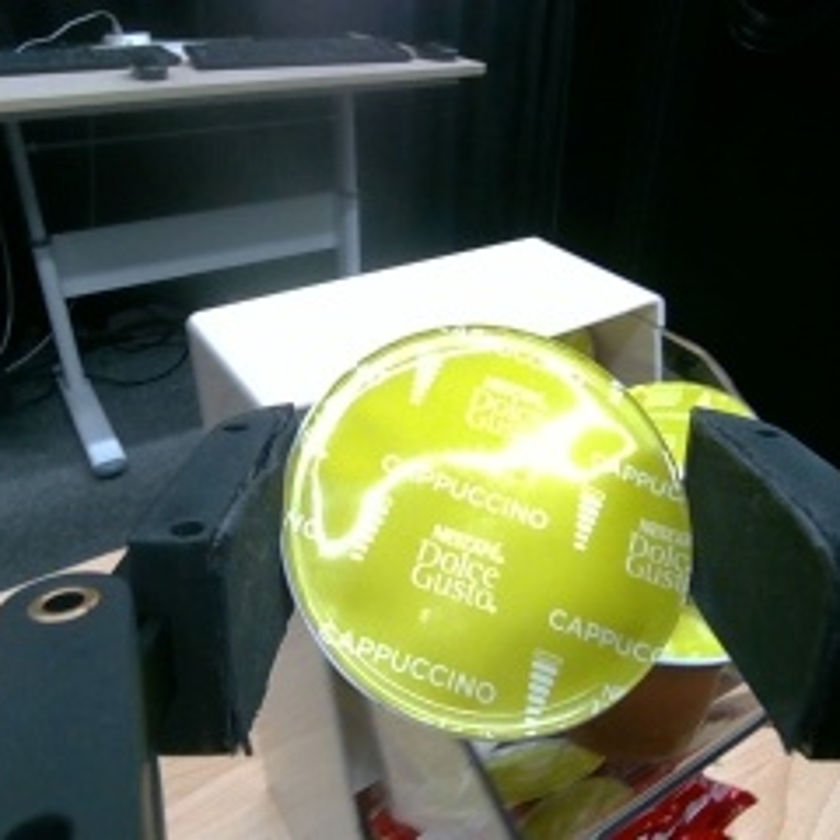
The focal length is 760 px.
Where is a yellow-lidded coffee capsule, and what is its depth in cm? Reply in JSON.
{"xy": [481, 526], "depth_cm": 8.3}
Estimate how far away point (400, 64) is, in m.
1.506
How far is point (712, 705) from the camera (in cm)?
18.7
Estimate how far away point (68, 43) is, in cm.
151.1
